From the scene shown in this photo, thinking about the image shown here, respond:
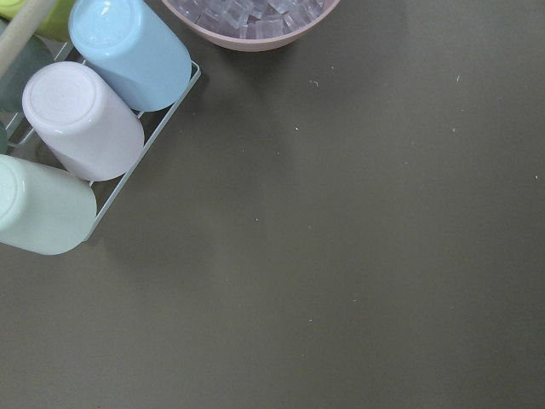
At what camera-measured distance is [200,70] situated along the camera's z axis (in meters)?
0.434

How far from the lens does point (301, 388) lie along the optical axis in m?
0.443

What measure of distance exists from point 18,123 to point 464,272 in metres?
0.517

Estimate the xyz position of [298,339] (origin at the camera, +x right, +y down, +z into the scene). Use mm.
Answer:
(29, 148, 443)

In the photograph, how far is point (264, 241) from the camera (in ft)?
1.446

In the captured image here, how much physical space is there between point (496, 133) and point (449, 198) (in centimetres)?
9.4

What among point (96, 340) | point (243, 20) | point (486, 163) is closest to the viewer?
point (243, 20)

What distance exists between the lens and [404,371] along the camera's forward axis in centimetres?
45.1

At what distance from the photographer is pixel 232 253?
439 millimetres

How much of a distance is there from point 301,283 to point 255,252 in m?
0.062

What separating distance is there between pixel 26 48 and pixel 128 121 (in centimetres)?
9.4

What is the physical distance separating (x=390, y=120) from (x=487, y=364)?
0.994 ft

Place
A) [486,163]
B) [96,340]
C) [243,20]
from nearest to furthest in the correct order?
[243,20] < [96,340] < [486,163]

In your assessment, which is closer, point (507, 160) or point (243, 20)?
point (243, 20)

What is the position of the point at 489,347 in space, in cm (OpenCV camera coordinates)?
(25.0, 16.2, 45.7)

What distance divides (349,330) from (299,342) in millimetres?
58

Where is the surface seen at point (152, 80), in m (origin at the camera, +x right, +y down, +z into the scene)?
(-0.095, -0.099, 0.310)

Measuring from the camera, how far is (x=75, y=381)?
0.427m

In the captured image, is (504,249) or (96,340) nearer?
(96,340)

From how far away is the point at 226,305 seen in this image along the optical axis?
0.438m

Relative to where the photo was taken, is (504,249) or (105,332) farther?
(504,249)

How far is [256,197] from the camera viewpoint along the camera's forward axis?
440 millimetres

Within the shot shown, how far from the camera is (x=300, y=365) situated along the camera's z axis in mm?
443
